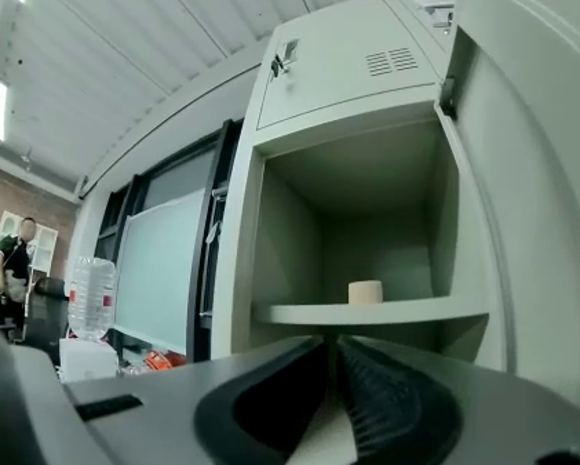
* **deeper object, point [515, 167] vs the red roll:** No red roll in view.
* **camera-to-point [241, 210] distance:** 10.0 in.
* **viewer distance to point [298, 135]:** 10.2 in.
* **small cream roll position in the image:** [364, 290]
